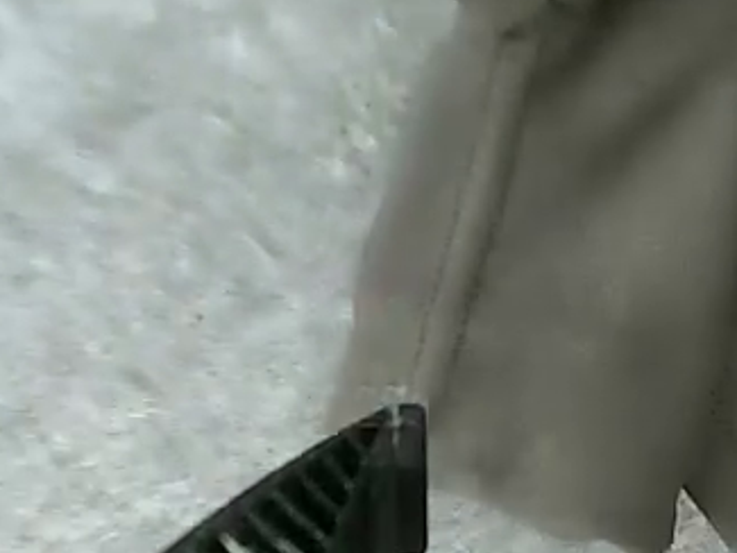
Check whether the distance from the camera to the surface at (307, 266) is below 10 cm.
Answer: no
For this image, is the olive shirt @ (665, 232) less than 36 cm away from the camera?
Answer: yes
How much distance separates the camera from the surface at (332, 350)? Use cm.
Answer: 20.1 cm
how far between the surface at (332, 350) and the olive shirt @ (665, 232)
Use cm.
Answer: 6.8 cm
